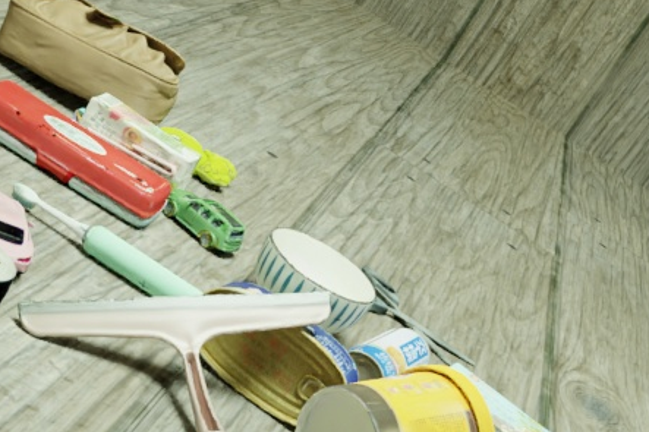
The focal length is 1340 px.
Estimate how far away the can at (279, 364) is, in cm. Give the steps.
Opposite edges: (214, 289), (347, 383)
Physical size across the line of sight: about 13.2 cm
Size in pixels = sqrt((347 - 214)^2 + (383 - 289)^2) = 163 px
Distance from the camera = focal length * physical size / size in pixels = 1340 * 13.2 / 163 = 108.5 cm
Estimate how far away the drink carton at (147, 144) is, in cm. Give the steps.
Opposite edges: (88, 104), (191, 174)
Physical size across the line of sight: about 12.7 cm
Size in pixels = sqrt((191 - 88)^2 + (174 - 104)^2) = 125 px
Distance from the camera = focal length * physical size / size in pixels = 1340 * 12.7 / 125 = 136.1 cm
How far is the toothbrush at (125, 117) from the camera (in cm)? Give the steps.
Opposite edges: (96, 96), (177, 137)
Physical size across the line of sight: about 9.9 cm
Size in pixels = sqrt((177 - 96)^2 + (137 - 96)^2) = 91 px
Distance from the camera = focal length * physical size / size in pixels = 1340 * 9.9 / 91 = 145.8 cm
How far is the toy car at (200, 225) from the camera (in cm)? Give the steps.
Opposite edges: (172, 190), (239, 249)
Physical size across the line of sight: about 8.8 cm
Size in pixels = sqrt((239 - 172)^2 + (249 - 190)^2) = 89 px
Distance from the camera = focal length * physical size / size in pixels = 1340 * 8.8 / 89 = 132.5 cm
